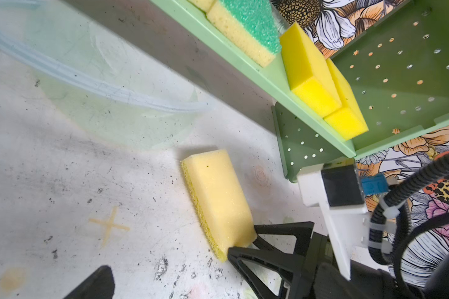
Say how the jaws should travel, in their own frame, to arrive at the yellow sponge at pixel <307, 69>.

Right 3.8 in / up 2.7 in / forward 6.6 in.

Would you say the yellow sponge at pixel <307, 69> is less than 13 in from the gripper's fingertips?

Yes.

